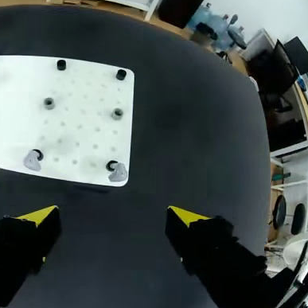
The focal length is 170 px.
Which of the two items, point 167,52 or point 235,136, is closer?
point 167,52

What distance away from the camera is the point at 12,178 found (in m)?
0.129

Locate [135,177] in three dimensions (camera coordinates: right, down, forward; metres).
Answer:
(-0.021, 0.027, 0.192)

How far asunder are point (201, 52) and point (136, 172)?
12.50 inches

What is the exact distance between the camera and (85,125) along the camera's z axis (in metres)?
0.173

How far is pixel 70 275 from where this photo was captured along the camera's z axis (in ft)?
0.439

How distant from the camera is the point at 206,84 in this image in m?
0.296

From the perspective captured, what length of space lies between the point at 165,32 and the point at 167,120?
0.221m

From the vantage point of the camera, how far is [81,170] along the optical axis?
0.162m

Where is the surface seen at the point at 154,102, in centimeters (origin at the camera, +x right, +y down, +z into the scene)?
(0.3, -7.2, 22.8)

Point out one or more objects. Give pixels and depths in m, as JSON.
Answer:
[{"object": "earbuds", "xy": [117, 172], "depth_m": 0.151}, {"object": "board", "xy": [82, 116], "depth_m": 0.174}, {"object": "table", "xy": [211, 122], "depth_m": 0.271}]

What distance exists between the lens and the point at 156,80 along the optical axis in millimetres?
240

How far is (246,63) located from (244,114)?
2.718 m

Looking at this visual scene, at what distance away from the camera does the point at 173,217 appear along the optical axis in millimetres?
101

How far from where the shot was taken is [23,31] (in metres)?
0.160

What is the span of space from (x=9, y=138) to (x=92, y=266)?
0.561 ft

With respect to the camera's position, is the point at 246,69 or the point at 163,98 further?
the point at 246,69
